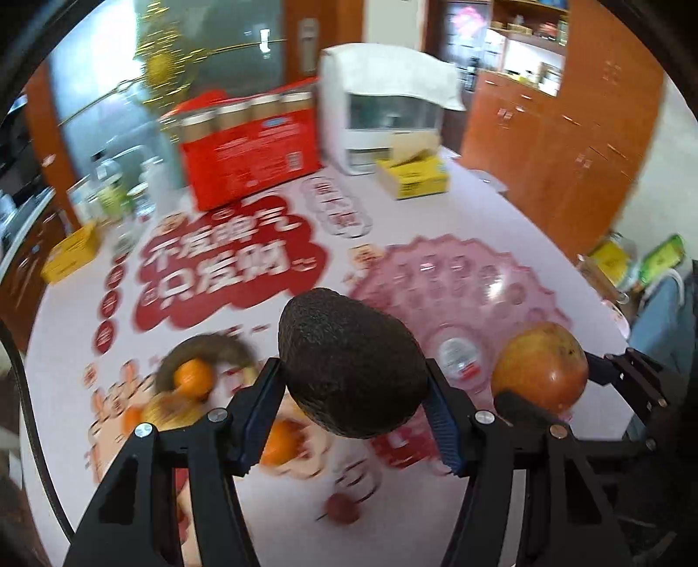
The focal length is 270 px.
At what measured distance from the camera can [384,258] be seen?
298 mm

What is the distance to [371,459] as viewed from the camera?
0.227m

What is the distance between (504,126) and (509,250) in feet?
5.783

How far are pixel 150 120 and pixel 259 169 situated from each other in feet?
1.139

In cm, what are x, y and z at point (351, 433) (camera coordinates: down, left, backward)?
(5.4, -0.2, -9.5)

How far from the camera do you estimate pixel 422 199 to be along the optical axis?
505 mm

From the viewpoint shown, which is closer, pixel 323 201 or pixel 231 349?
pixel 231 349

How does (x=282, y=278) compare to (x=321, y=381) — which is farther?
(x=282, y=278)

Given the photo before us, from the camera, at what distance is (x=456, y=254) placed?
1.076ft

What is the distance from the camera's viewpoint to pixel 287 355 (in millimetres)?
102

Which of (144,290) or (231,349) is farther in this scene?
(144,290)

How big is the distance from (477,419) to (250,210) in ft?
1.633

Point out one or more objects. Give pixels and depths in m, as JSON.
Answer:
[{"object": "dark avocado", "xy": [349, 367], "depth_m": 0.090}, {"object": "worktop", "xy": [262, 502], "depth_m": 0.193}]

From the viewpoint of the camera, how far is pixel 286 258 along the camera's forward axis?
1.278 feet

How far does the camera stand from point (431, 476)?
214 millimetres

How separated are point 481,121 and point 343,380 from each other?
2.317 meters

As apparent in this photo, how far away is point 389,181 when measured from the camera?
491 millimetres

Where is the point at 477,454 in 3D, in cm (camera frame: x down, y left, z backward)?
(4.5, -3.7, -6.0)
